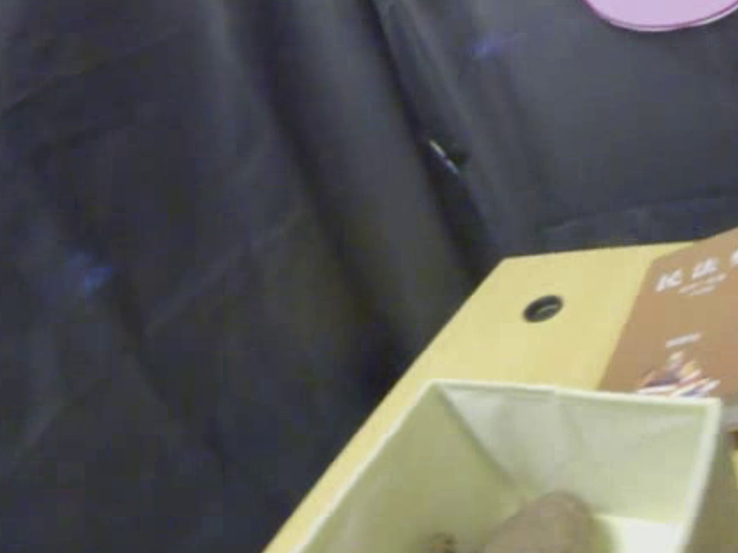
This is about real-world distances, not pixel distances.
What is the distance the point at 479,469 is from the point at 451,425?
46 millimetres

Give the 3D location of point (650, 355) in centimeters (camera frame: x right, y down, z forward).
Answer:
(23.5, 7.4, 42.9)

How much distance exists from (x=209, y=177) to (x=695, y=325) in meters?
0.655

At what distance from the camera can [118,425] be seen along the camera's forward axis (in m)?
0.669

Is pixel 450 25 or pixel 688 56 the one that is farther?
pixel 450 25

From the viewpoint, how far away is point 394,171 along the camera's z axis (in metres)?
0.892

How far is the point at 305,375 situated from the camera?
2.655 feet

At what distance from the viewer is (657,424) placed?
0.785 ft

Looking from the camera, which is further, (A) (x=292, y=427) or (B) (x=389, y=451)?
(A) (x=292, y=427)

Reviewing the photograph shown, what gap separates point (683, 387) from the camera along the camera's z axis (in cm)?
35.6

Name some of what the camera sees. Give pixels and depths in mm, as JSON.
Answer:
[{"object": "open storage box", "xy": [583, 476], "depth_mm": 314}]

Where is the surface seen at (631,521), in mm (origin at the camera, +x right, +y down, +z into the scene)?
(169, 192, 321)

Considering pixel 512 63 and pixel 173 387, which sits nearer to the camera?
pixel 173 387

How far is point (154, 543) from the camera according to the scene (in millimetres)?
641

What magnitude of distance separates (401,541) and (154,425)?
48.4 cm

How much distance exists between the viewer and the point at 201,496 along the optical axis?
69.3 cm

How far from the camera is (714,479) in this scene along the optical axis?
186mm

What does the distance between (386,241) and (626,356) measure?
0.500 metres
